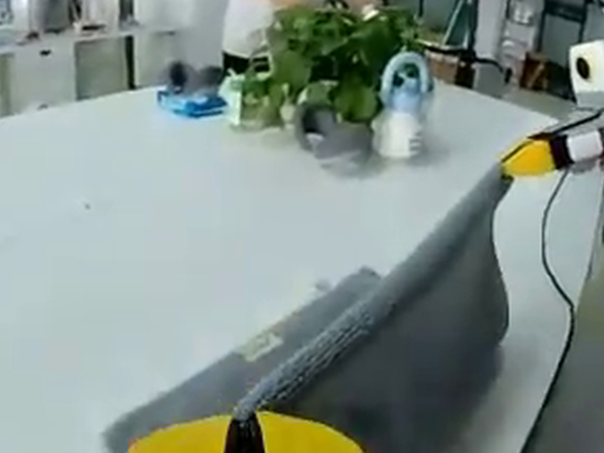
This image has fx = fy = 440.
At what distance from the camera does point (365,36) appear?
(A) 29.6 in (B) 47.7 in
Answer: (A) 29.6 in
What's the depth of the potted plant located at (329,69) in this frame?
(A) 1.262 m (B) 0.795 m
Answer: (B) 0.795 m
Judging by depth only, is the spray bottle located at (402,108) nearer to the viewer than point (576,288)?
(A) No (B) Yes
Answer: (A) No
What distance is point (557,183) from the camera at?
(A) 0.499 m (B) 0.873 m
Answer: (B) 0.873 m
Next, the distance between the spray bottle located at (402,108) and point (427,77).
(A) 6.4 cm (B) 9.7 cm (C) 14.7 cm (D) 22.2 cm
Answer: (B) 9.7 cm
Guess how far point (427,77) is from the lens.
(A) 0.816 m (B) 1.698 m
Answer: (A) 0.816 m
